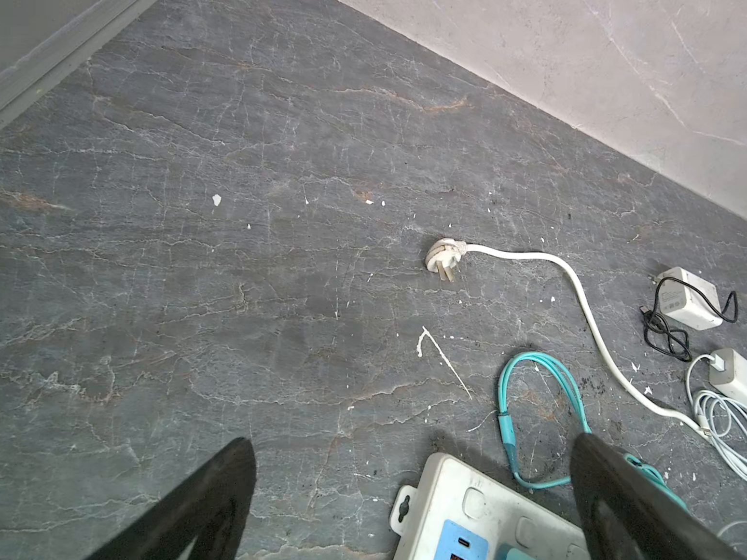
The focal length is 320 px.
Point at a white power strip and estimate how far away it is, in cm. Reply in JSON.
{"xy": [490, 515], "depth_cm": 21.4}
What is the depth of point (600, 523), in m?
0.082
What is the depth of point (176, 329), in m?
0.225
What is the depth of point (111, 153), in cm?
25.7
